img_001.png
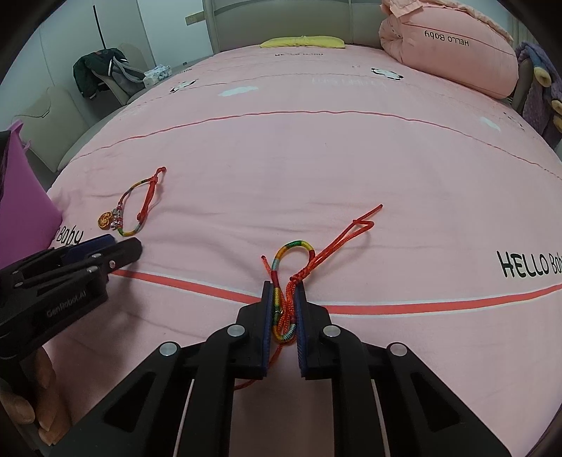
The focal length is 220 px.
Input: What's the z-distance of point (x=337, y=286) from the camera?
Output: 11.5cm
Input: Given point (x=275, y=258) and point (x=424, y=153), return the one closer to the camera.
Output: point (x=275, y=258)
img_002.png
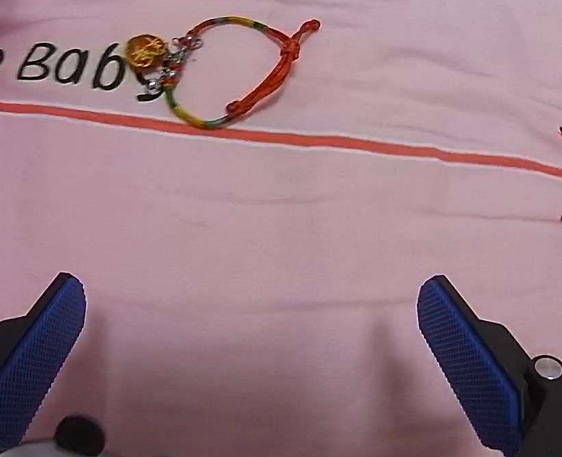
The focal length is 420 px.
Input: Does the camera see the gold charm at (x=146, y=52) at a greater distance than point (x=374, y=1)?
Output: no
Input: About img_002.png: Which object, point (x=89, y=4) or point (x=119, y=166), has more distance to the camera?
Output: point (x=89, y=4)
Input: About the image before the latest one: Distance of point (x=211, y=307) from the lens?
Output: 11.3cm
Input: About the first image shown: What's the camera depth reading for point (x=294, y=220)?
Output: 14.4cm
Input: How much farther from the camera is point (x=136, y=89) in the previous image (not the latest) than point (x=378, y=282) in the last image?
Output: 67.2cm
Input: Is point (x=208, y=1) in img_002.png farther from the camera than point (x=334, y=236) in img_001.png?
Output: yes
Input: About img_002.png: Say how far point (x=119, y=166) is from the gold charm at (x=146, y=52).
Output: 5.7cm
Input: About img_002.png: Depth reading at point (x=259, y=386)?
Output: 13.9cm
